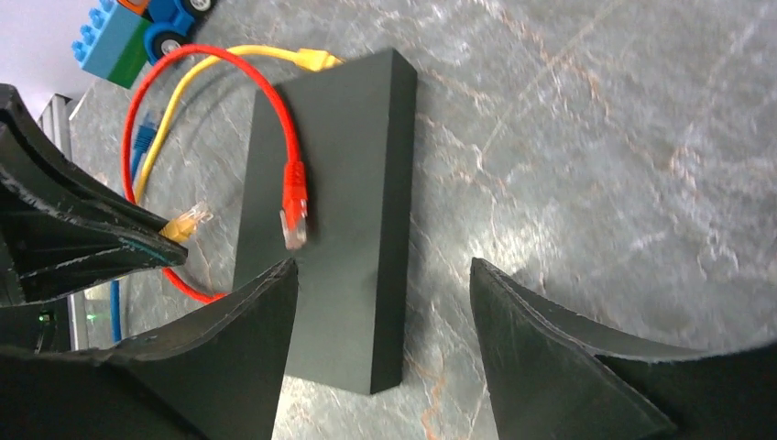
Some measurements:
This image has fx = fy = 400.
Which direction and how far sideways to align the fingertips with the red-booted plug at <295, 183>? Round it. Write numbers in words. -> Left by four centimetres
Quick sanity check: is the black switch box at <352, 101> closer than 20 centimetres to the end effector tips? Yes or no? -> Yes
Estimate how much forward motion is left before the fingertips come level with the red-booted plug at <295, 183>. Round it. Write numbers in words. -> Six centimetres
